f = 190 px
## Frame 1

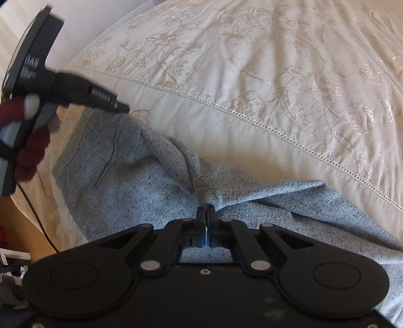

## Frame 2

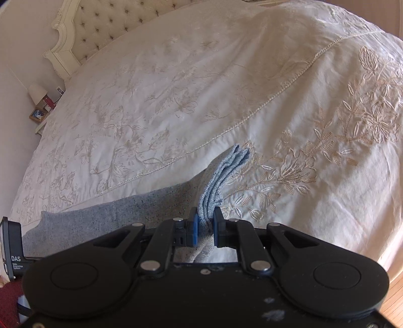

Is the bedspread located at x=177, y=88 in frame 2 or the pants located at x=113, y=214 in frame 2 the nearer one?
The pants.
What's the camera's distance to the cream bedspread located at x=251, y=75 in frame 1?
264 millimetres.
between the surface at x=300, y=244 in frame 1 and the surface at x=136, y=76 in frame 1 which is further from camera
The surface at x=136, y=76 in frame 1.
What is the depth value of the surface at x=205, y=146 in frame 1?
236 millimetres.
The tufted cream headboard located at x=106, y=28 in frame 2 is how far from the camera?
1244 millimetres.
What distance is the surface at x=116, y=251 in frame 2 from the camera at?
59 millimetres.
